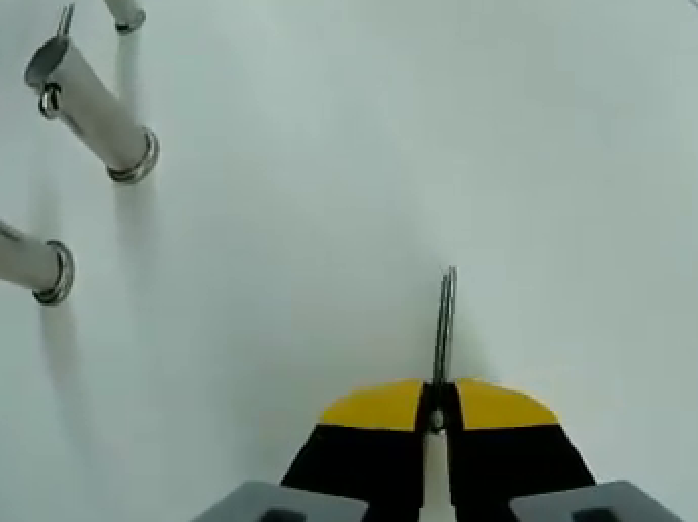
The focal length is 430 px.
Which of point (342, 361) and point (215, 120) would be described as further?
point (215, 120)

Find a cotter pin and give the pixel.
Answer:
(444, 316)

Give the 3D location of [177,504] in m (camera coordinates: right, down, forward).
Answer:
(-0.064, 0.088, 0.127)

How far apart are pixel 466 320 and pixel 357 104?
0.092 metres

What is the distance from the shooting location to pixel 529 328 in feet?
0.436

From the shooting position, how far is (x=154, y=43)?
7.12 inches

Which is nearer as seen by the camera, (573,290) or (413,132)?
(573,290)

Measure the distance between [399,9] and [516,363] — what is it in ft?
0.527

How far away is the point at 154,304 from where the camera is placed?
14.6 cm

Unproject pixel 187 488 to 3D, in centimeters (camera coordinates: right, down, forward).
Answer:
(-5.9, 8.1, 12.8)

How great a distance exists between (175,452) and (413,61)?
0.585 feet

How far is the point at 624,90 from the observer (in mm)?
153

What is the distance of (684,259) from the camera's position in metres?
0.132

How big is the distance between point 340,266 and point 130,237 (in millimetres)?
85

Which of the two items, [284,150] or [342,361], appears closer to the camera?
[342,361]

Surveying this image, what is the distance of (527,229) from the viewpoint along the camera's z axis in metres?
0.142

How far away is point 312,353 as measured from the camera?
13.8 centimetres

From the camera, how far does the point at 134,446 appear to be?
13.3 cm
